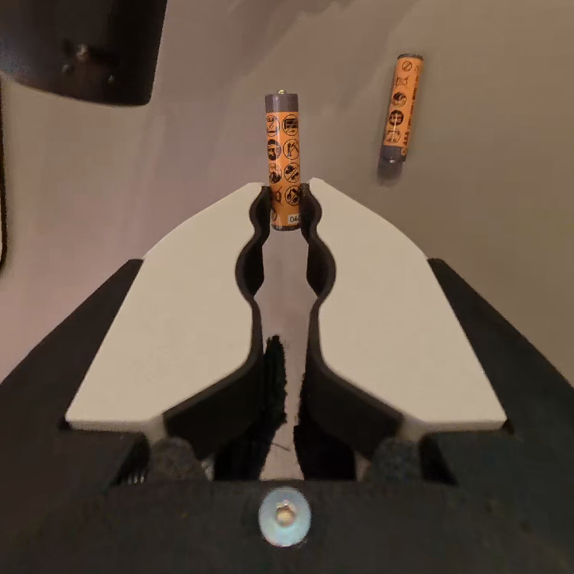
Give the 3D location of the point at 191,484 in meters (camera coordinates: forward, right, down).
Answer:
(0.056, -0.012, 0.023)

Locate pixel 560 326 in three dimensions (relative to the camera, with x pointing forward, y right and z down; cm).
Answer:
(19.0, 11.8, 1.4)

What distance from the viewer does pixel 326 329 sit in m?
0.079

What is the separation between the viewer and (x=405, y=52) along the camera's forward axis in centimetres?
16.8

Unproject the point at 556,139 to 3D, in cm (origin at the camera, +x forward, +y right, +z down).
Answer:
(17.1, 11.3, -6.3)

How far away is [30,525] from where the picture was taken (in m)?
0.056

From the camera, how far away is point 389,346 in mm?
77

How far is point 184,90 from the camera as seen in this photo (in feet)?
0.594

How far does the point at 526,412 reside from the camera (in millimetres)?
68

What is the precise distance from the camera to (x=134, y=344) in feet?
0.252

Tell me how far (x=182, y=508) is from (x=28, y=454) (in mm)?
25

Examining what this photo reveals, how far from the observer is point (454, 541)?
0.171 feet

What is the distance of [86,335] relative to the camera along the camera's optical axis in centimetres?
7.8
